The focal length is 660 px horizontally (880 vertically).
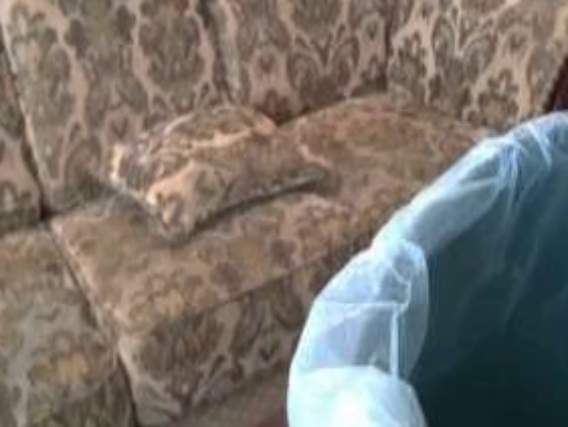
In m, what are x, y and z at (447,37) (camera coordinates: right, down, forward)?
(0.476, -0.381, 1.914)

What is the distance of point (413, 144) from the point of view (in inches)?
66.23

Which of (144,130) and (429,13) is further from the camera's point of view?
(429,13)

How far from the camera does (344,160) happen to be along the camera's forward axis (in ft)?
5.489

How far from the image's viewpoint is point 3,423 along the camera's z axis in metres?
1.093

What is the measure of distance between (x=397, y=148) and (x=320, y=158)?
23.1 cm

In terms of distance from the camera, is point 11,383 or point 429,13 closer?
point 11,383

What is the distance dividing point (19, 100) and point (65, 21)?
7.22 inches

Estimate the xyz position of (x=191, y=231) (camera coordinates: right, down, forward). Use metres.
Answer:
(-0.196, 0.029, 1.392)

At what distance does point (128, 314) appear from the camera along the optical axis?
123.5 centimetres

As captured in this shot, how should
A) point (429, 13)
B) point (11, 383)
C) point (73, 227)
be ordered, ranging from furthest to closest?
1. point (429, 13)
2. point (73, 227)
3. point (11, 383)

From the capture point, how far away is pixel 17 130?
1618 millimetres

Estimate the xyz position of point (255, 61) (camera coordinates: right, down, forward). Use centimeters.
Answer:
(-7.9, -32.1, 188.9)

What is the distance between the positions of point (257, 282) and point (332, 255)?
0.170m

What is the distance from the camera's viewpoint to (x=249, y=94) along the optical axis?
6.200 ft

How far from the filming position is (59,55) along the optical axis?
1.646m

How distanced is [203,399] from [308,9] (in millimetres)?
1010

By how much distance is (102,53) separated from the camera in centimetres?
168.6

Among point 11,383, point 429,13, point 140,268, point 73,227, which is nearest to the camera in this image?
point 11,383

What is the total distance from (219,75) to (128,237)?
0.540 meters

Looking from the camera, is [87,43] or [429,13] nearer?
[87,43]

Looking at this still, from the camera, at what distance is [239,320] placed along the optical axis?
1.275m

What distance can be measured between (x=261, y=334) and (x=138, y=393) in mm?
255
